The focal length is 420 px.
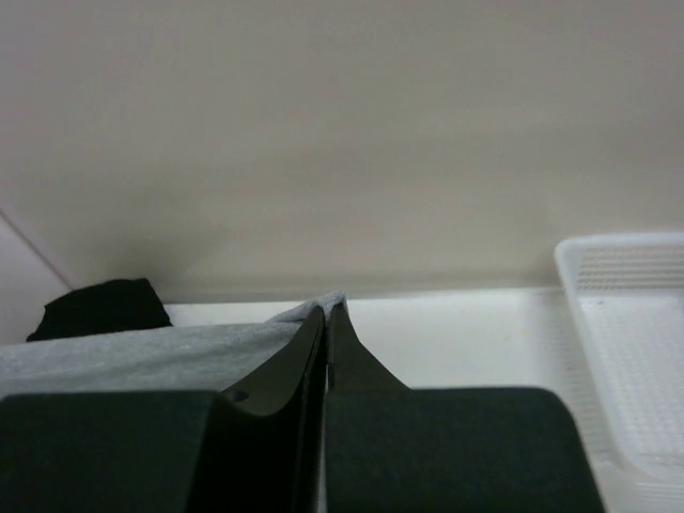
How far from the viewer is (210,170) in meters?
0.624

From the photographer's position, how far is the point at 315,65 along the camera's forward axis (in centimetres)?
48.8

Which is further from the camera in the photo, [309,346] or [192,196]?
[192,196]

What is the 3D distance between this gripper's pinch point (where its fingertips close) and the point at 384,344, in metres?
0.555

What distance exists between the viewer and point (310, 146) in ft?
1.877

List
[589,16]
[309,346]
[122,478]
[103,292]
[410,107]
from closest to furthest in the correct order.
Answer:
[122,478] < [309,346] < [589,16] < [410,107] < [103,292]

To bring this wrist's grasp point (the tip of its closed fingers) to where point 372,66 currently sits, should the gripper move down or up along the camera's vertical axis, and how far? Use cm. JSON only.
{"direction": "up", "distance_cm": 24.2}

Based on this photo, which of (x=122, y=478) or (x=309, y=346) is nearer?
(x=122, y=478)

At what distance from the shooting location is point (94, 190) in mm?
685

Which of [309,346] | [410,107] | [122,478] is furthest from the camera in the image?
[410,107]

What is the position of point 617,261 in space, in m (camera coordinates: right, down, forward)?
(0.415, 0.002, 0.632)

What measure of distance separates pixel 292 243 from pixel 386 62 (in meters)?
0.342

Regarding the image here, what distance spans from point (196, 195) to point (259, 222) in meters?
0.107

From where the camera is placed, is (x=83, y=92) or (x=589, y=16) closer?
(x=589, y=16)

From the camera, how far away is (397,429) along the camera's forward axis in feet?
0.104

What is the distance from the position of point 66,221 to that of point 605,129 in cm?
86.2

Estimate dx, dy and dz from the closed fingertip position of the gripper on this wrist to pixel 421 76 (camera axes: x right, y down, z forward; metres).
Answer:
(0.095, -0.232, 0.334)

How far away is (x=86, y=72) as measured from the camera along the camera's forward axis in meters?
0.528

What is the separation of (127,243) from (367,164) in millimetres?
487

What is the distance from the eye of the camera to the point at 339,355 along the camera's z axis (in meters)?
0.097

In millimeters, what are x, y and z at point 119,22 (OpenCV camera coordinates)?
(-259, -274, 478)

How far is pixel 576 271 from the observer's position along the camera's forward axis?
0.638m

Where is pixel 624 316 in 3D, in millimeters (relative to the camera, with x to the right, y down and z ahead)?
(433, 87, 641)

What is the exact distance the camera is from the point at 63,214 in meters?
0.740

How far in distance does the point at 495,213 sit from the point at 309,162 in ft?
0.927

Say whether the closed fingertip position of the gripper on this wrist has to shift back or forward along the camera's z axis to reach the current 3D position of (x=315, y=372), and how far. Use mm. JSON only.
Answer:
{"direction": "back", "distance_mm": 58}

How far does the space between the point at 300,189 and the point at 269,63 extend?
0.189m
